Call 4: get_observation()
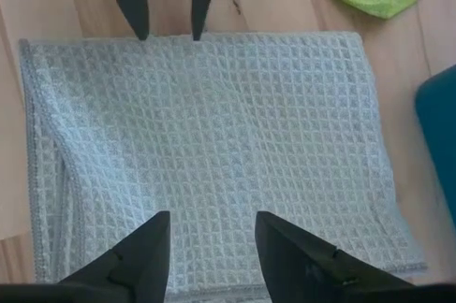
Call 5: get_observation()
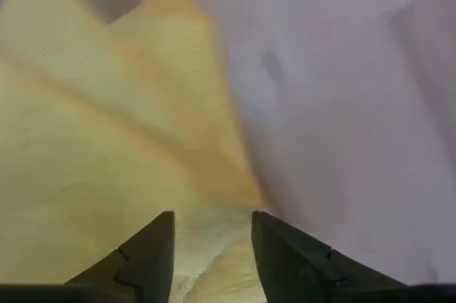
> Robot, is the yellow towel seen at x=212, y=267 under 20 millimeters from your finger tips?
No
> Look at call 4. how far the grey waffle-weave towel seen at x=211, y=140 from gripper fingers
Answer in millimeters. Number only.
91
